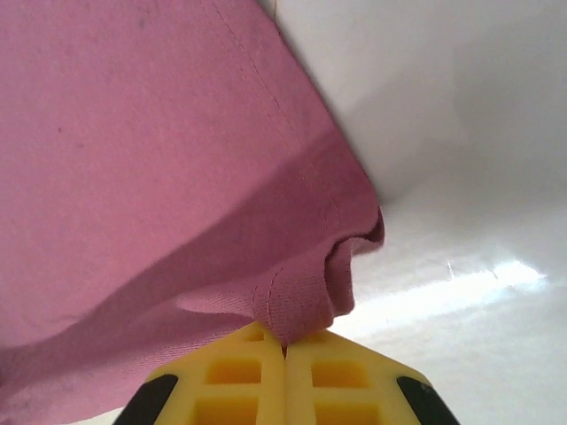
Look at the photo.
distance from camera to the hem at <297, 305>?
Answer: 0.079 metres
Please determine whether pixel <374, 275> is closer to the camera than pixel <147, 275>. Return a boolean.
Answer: True
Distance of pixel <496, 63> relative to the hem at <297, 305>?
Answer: 0.083 metres
